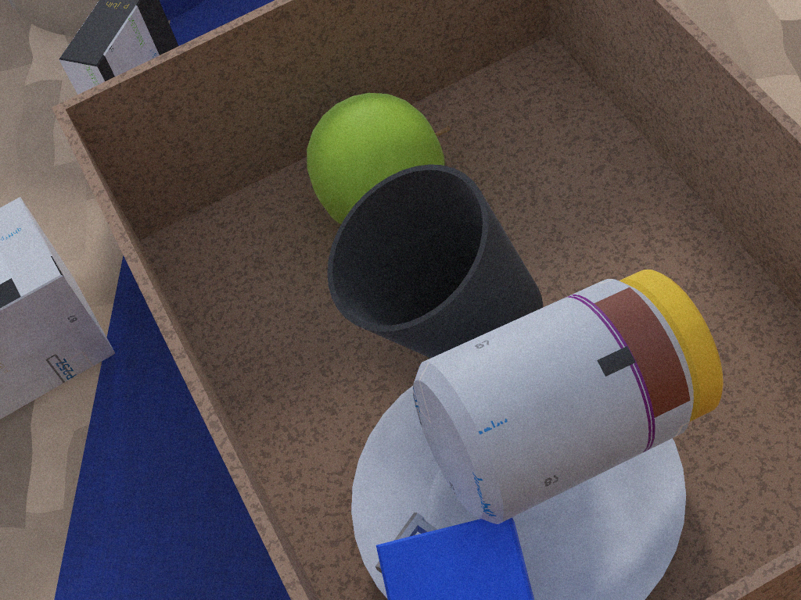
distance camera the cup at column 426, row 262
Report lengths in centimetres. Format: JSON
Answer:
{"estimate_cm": 64.5}
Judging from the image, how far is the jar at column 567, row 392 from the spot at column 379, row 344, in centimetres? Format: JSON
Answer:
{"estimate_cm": 19.7}
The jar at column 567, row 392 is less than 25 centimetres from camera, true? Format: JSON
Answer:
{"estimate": false}
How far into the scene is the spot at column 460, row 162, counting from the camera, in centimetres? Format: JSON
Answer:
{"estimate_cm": 75.0}
